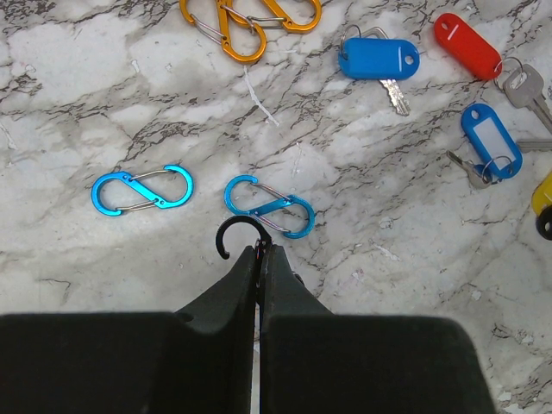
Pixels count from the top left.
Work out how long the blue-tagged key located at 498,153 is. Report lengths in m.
0.047
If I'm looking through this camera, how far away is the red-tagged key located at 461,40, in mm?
192
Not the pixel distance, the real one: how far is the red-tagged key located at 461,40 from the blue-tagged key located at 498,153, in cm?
6.9
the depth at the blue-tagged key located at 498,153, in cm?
19.7
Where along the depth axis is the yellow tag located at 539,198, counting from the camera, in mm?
205
